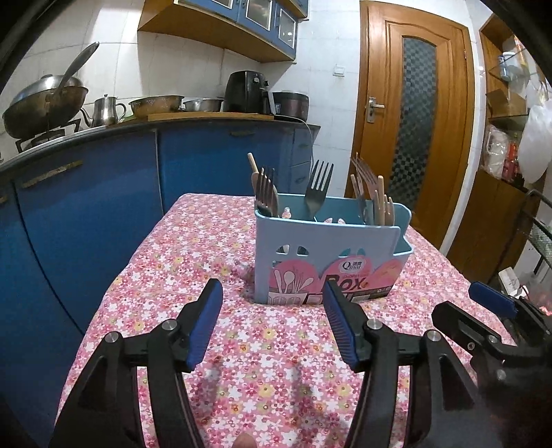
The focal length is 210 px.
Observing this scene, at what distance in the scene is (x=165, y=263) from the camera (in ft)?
0.874

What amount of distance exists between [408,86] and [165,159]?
147.0cm

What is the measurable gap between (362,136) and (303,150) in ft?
1.417

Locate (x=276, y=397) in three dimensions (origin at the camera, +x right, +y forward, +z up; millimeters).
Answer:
(1, 133, -136)

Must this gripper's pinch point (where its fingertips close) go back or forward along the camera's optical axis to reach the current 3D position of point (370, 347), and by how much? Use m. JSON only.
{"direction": "back", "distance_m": 0.066}

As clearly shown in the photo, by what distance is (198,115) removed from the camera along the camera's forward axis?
20.09 inches

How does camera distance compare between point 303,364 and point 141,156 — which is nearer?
point 303,364

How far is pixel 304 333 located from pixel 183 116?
55.7 cm

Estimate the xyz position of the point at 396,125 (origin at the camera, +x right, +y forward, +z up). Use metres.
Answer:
(0.804, 1.111, 0.689)

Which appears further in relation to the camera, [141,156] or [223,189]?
[223,189]

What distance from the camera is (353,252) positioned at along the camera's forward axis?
200mm

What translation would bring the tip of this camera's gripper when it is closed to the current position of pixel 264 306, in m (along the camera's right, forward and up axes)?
(-0.011, 0.098, -0.051)

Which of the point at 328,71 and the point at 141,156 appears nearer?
the point at 141,156

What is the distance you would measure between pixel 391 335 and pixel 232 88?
125.8 centimetres

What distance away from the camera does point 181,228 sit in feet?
1.156

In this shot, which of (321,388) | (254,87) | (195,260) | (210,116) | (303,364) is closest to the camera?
(321,388)

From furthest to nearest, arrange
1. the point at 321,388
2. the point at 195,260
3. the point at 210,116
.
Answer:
the point at 210,116, the point at 195,260, the point at 321,388

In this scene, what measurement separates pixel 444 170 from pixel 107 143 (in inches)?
67.30

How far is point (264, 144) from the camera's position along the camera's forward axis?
89.8cm

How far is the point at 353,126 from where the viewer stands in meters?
1.292

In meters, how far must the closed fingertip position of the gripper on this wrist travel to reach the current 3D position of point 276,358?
0.090

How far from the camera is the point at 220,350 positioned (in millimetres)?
168

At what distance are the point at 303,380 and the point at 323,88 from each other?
1635 mm

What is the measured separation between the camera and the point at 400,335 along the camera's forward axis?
2.74 inches

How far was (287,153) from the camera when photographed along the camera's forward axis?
1125mm

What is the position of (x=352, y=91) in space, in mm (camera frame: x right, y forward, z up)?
(541, 1177, 967)

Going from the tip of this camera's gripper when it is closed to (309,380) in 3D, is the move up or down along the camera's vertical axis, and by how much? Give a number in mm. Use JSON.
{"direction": "down", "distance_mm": 95}
